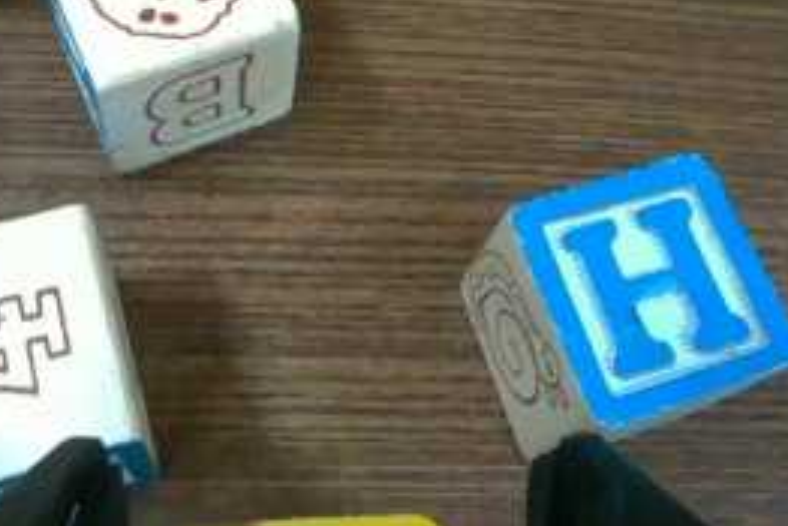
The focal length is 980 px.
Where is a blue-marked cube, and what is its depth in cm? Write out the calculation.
Location: (618, 290)
Opposite edges: (486, 352), (754, 252)
Size in pixels = sqrt((754 - 486)**2 + (352 - 252)**2) = 286 px
True size ~ 3.9 cm
Distance from the camera = focal length * true size / size in pixels = 980 * 3.9 / 286 = 13.4 cm
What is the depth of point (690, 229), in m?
0.13
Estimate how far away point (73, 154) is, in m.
0.16
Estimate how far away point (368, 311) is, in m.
0.15
